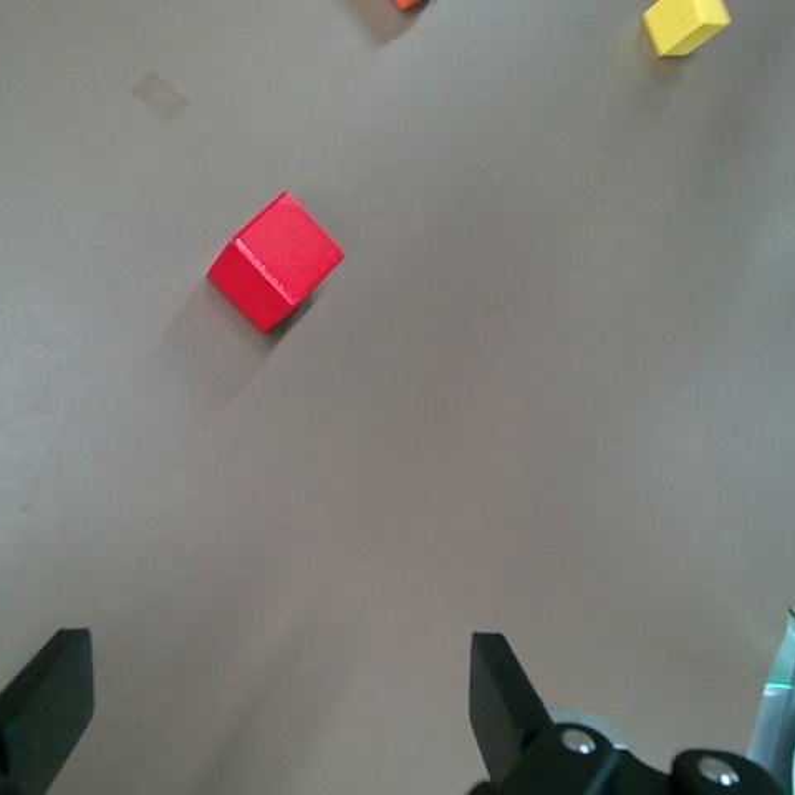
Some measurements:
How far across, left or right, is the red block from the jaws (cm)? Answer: left: 1.5
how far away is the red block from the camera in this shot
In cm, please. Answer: 34.2
